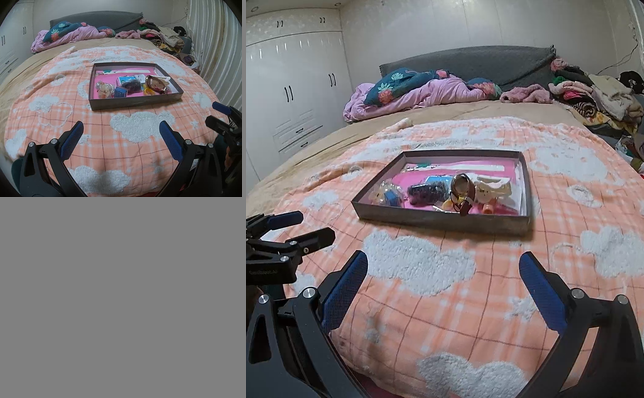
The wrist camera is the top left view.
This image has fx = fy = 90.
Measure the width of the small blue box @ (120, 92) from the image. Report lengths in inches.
1.3 inches
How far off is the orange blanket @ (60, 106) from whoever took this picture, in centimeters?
23.2 centimeters
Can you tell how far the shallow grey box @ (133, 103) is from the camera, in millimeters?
250 millimeters
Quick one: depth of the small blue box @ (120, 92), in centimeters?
23.7 centimeters
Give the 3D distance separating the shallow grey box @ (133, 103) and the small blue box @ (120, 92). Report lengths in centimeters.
4.8 centimeters
